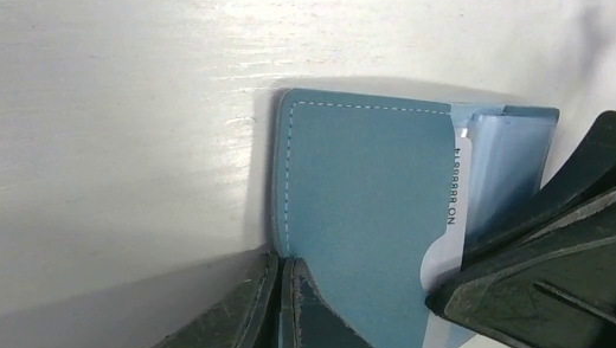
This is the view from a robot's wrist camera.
Question: Point (90, 165) — depth?
[A] 0.113 m [B] 0.057 m
Answer: A

Question: Pick the nearer of point (427, 107) and point (511, 122).
[A] point (511, 122) [B] point (427, 107)
Answer: B

Question: Please determine how far apart point (90, 165) and point (398, 101) are.
[A] 0.129 m [B] 0.090 m
Answer: B

Question: camera to point (594, 19) distance pls
[A] 0.261 m [B] 0.146 m [C] 0.081 m [D] 0.045 m
Answer: A

